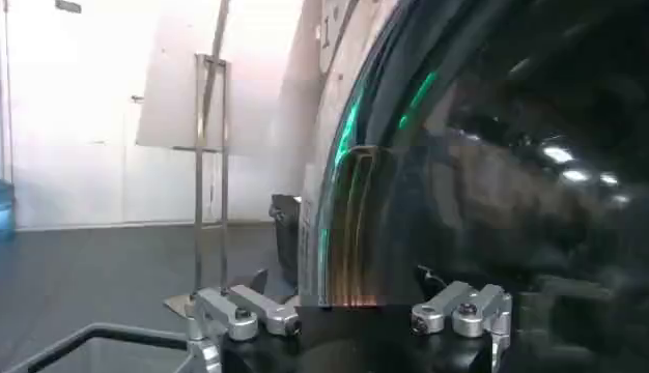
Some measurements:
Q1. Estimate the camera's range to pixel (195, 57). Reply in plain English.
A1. I'd estimate 1.39 metres.

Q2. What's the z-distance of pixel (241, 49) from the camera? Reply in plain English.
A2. Looks like 1.53 metres.

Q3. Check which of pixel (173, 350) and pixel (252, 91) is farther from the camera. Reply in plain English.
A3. Looks like pixel (252, 91).

